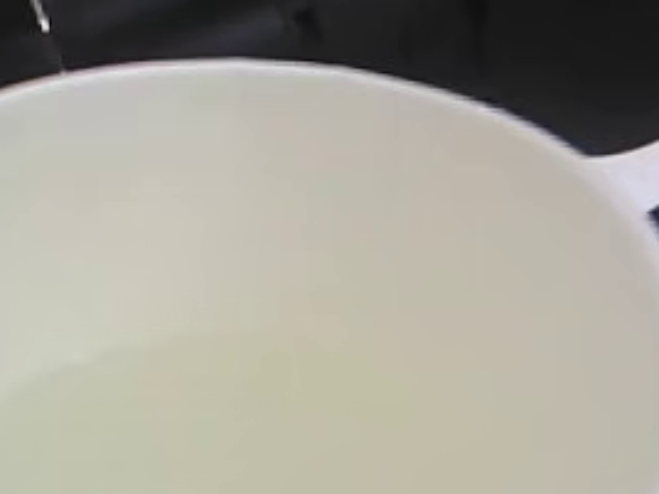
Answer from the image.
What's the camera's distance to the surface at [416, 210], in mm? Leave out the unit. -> 122
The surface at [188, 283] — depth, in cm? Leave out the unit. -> 12.8
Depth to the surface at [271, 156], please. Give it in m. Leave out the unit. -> 0.123
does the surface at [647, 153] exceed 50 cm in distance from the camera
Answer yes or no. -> No
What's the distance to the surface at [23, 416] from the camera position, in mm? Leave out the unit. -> 125
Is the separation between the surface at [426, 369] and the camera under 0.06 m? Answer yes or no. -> No
